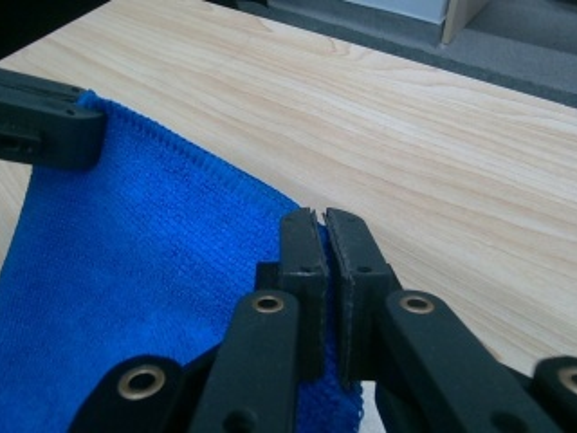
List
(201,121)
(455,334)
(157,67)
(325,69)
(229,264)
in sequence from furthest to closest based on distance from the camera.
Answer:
(157,67), (325,69), (201,121), (229,264), (455,334)

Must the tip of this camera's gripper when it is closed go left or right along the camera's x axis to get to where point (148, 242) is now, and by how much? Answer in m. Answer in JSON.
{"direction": "left", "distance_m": 0.053}

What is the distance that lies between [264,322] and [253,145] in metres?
0.22

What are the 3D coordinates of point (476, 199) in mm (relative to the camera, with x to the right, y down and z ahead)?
(108, -10, 225)

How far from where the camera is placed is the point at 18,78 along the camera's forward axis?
0.431 feet

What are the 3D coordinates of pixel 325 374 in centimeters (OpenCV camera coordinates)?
(0.7, 3.2, 7.9)

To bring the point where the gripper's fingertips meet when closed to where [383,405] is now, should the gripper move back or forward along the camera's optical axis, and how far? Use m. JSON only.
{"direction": "back", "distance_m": 0.039}

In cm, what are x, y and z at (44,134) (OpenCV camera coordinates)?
(-7.9, -2.7, 12.5)

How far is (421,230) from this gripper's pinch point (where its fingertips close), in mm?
123

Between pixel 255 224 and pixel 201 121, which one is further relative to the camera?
pixel 201 121

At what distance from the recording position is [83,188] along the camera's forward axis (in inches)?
5.62

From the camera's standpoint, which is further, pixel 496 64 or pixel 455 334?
pixel 496 64

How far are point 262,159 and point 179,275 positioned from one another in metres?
0.16

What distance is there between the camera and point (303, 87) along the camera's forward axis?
0.30 metres

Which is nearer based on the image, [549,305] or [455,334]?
[455,334]

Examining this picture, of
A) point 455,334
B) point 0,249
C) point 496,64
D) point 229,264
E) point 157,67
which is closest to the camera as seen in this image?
point 455,334

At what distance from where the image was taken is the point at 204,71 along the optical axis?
33.3cm

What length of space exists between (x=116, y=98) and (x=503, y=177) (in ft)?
0.97

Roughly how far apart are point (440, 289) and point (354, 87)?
0.564 feet

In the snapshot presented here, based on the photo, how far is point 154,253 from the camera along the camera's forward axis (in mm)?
121

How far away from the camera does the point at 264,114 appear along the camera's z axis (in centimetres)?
29.0

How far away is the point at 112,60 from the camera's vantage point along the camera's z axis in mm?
360

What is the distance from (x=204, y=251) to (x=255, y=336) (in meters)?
0.05

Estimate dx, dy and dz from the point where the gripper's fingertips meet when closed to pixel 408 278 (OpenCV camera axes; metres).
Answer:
(0.053, 0.025, 0.087)

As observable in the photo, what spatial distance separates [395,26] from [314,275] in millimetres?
1528

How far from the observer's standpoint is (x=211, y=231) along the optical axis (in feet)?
0.36

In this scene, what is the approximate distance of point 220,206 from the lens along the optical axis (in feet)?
0.37
